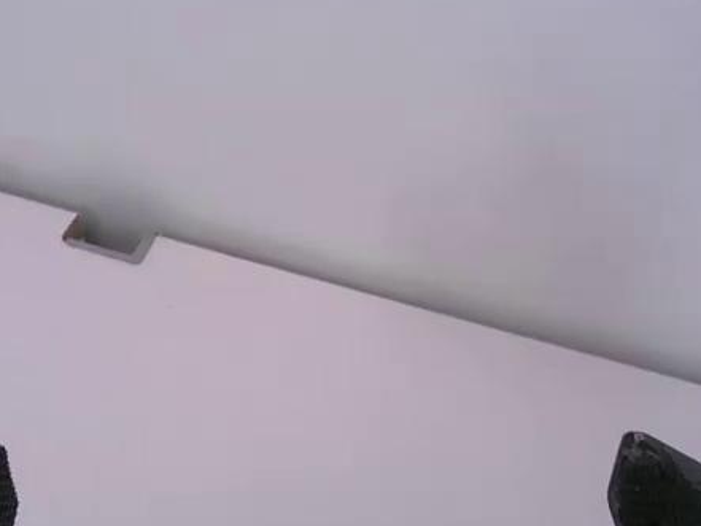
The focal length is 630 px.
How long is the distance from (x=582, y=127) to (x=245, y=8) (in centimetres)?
19.5

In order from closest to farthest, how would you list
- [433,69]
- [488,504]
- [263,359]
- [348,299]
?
[433,69]
[488,504]
[263,359]
[348,299]

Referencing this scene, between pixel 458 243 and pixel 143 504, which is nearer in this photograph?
pixel 143 504

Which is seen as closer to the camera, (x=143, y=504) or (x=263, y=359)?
(x=143, y=504)

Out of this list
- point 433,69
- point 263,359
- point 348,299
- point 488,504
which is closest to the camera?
point 433,69

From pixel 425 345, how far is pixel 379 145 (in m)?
0.147

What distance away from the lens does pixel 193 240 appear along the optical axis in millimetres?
492

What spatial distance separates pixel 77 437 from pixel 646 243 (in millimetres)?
366

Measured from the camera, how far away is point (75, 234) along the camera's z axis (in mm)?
467

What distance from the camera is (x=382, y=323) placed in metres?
0.452

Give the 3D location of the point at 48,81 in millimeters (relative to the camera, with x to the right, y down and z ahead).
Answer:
(-204, -123, 403)

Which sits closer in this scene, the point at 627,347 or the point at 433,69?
the point at 433,69

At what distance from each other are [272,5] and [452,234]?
190 mm

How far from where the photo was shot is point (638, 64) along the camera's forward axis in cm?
31.4

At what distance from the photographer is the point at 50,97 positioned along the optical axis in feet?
1.357

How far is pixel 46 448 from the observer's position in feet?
1.165

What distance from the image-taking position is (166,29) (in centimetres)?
35.4

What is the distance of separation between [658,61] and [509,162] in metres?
0.094

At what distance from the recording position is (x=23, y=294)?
0.416 meters

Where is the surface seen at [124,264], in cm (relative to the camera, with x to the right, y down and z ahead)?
(-16.5, 0.1, 44.6)

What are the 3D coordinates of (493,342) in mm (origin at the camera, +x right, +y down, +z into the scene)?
(102, 57, 456)

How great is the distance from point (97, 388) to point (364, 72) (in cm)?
25.3

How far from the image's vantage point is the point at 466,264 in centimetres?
44.7
